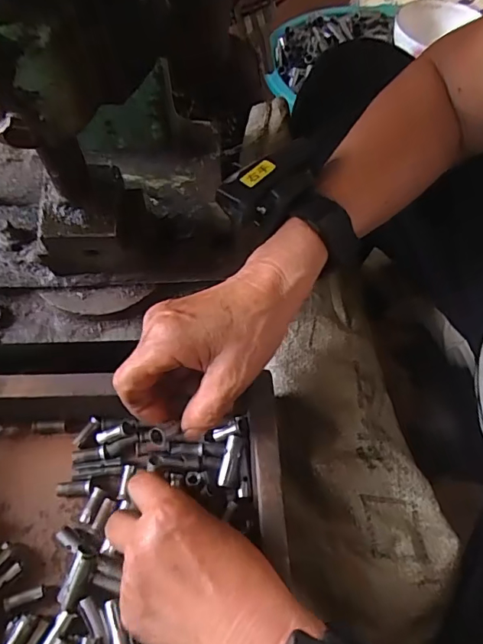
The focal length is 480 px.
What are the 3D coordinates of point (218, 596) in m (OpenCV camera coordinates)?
(-0.012, 0.142, 0.247)

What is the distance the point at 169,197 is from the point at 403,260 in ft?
0.988

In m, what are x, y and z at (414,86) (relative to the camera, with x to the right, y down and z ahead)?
(0.124, -0.169, 0.344)

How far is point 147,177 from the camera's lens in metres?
0.438

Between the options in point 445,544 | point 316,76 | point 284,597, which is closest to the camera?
point 284,597

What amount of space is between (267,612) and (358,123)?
1.044 feet

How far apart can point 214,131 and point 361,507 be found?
358mm

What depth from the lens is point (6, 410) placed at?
357mm

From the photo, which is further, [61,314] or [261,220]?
[61,314]

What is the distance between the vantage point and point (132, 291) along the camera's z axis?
37.9cm

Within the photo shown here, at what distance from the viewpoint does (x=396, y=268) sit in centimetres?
57.7

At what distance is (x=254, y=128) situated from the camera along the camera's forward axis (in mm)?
479

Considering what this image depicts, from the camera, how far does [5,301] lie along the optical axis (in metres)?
0.380

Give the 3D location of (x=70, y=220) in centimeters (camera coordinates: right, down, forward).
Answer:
(-11.5, -6.8, 32.3)

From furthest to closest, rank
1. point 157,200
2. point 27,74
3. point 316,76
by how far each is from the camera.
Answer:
point 316,76, point 157,200, point 27,74

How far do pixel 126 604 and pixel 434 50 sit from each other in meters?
0.410

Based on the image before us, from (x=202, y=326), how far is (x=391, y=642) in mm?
258

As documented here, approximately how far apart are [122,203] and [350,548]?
0.990 ft

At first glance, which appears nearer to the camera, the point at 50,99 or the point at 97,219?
the point at 50,99

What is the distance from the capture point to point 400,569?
0.339 m

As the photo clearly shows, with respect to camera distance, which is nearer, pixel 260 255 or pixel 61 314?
pixel 260 255

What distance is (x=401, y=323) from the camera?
1.998 feet

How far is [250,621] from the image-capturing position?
0.792 ft
